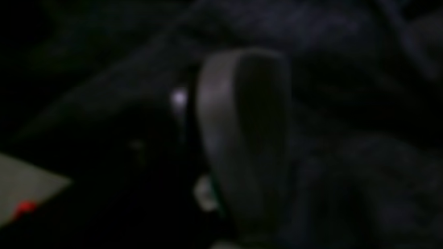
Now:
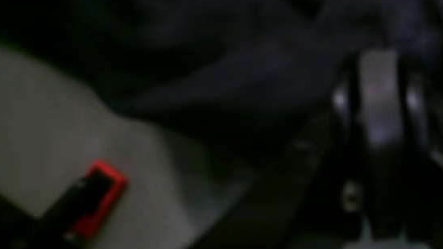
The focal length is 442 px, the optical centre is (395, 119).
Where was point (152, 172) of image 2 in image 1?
hidden
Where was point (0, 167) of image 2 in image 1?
out of view
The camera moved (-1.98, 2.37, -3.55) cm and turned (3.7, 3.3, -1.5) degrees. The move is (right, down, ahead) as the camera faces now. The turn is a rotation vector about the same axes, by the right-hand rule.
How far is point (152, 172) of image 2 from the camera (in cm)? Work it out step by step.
In image 1: hidden, so can't triangulate
Depth: about 19.5 cm
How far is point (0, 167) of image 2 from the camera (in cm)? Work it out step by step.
In image 1: out of view, so can't triangulate
Depth: about 20.8 cm
